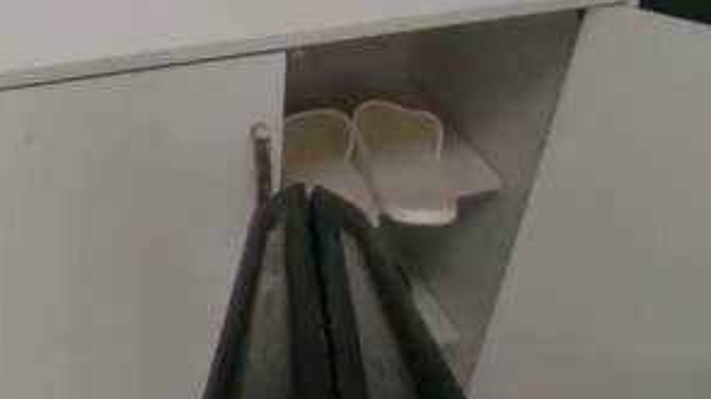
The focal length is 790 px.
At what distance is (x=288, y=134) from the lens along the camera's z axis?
0.709m

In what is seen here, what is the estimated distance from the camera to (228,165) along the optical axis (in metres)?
0.518

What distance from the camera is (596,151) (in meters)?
0.652

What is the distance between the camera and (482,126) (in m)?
0.782

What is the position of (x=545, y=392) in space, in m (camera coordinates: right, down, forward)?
(0.185, 0.193, 0.808)

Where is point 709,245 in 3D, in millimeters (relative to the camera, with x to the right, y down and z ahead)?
(271, 37, 654)

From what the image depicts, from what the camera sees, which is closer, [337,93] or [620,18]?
[620,18]

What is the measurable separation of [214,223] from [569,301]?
354 mm

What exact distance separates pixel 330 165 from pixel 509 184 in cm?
16.7

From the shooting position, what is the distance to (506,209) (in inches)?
30.04

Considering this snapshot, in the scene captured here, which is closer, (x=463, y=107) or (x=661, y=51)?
(x=661, y=51)

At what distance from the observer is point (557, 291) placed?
737 millimetres

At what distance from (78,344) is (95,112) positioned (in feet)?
0.644

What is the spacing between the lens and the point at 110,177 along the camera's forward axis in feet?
1.580

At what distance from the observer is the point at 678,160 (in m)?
0.628

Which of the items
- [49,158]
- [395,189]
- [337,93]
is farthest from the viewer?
[337,93]

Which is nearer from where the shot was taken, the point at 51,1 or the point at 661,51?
the point at 51,1

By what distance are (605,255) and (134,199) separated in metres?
0.405

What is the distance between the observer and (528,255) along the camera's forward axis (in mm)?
728

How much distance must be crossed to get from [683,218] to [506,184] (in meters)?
0.158

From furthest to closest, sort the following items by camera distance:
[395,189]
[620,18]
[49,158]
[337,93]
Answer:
[337,93] → [395,189] → [620,18] → [49,158]

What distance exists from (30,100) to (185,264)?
17.4 cm

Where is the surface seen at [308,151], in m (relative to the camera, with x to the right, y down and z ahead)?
(-0.045, -0.043, 0.722)
